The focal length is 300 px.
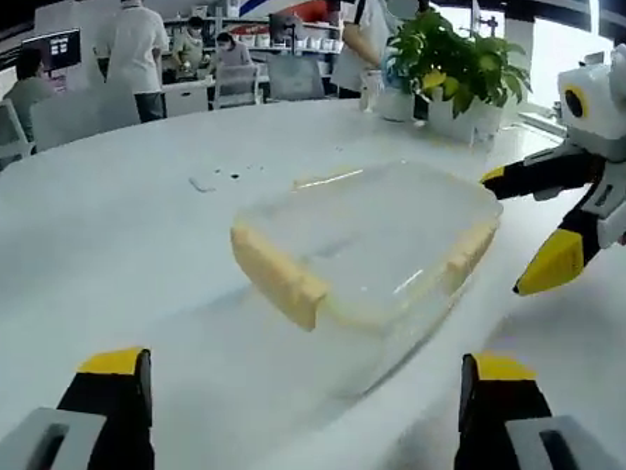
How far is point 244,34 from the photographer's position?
443.7 cm

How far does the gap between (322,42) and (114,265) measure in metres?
5.257

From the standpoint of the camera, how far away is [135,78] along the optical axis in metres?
1.751

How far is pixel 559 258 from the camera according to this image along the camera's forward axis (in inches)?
4.86

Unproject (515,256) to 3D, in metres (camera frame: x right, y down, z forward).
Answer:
(0.206, 0.025, 0.253)

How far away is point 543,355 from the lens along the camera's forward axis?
0.499 feet

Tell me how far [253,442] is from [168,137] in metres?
0.641

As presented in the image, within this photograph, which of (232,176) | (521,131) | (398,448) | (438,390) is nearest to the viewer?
(398,448)

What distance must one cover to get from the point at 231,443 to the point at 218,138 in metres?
0.556

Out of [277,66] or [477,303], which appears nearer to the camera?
[477,303]

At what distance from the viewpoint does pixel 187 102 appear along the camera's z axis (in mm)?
2487

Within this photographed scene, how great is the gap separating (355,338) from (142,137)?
70.6 cm

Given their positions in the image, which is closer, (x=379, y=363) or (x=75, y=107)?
(x=379, y=363)

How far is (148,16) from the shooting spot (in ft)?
5.131

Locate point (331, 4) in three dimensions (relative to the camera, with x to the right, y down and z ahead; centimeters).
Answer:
(36.2, -433.5, 441.8)

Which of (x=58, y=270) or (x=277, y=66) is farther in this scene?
(x=277, y=66)

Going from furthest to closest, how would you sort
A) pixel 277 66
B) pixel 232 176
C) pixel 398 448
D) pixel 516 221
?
pixel 277 66, pixel 232 176, pixel 516 221, pixel 398 448

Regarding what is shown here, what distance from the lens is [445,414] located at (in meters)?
0.130

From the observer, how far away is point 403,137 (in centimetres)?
62.6

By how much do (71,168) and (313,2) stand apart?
5821mm

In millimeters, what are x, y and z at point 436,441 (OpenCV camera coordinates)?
(63, 107, 116)

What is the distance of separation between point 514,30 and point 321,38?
12.240ft

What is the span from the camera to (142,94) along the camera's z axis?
6.048ft
